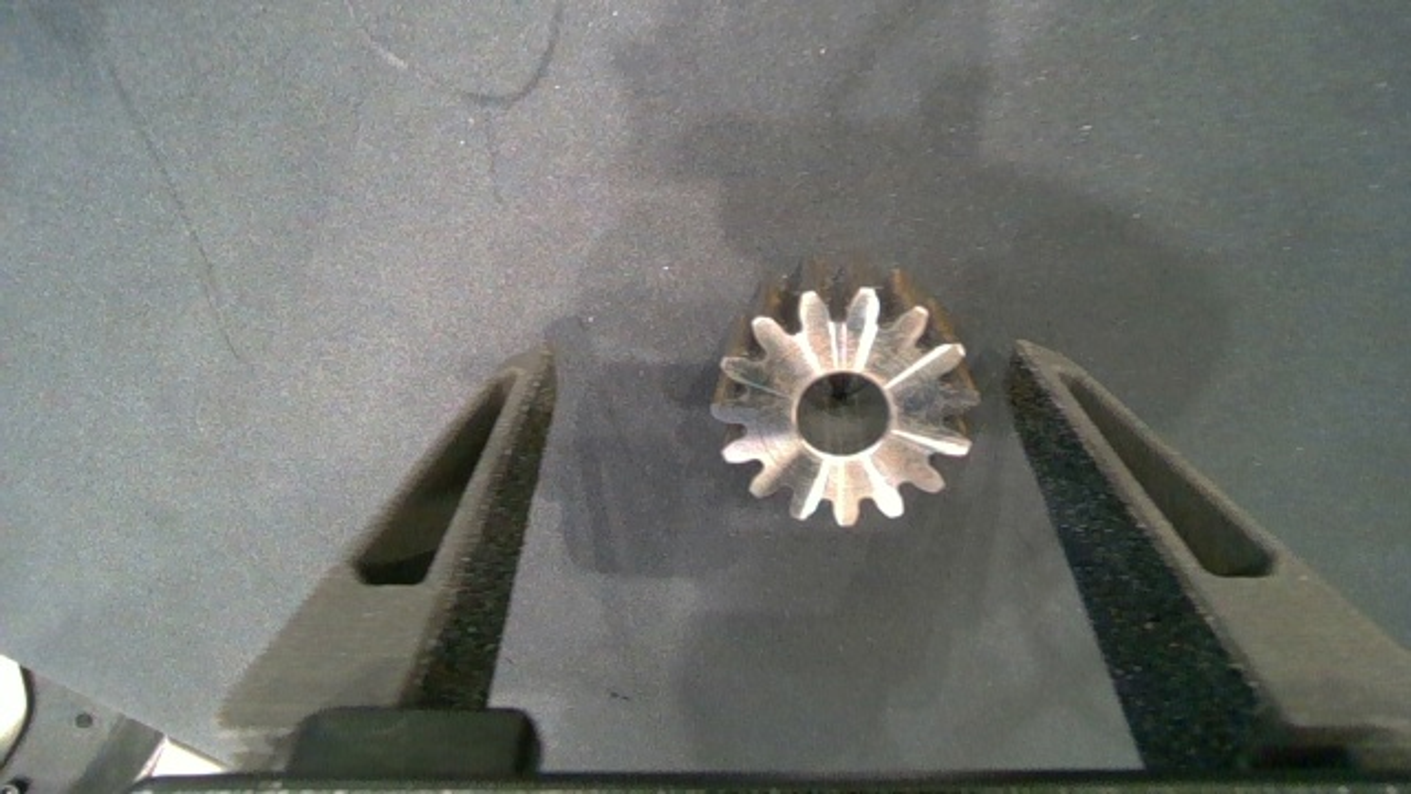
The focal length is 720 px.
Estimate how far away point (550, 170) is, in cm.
13.1
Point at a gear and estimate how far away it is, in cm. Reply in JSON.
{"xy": [845, 404], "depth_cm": 11.5}
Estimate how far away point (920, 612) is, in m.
0.161
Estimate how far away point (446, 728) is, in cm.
6.2
